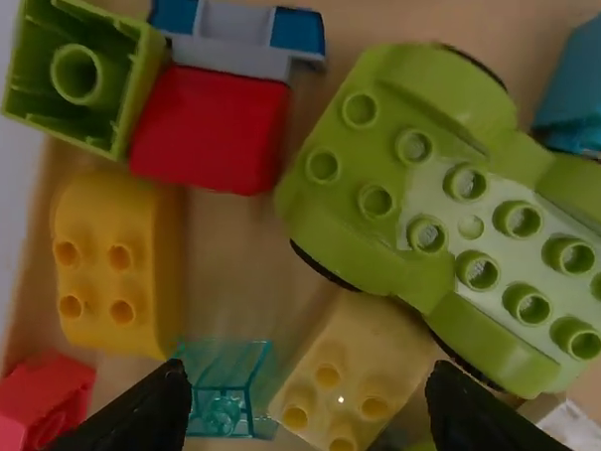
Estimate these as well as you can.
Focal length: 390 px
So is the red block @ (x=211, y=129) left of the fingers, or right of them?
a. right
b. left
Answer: b.
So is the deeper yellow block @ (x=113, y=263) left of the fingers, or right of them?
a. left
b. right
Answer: a.
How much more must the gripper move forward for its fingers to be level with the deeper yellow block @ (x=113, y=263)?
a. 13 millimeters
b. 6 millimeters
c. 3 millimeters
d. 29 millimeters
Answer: d.
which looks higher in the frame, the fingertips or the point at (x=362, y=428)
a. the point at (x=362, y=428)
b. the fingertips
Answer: b.
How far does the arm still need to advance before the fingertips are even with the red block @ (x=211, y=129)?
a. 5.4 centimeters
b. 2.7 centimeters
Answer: b.
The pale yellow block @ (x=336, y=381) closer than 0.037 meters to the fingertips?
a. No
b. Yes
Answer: b.
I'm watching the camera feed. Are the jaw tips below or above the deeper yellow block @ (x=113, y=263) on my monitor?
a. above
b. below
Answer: b.
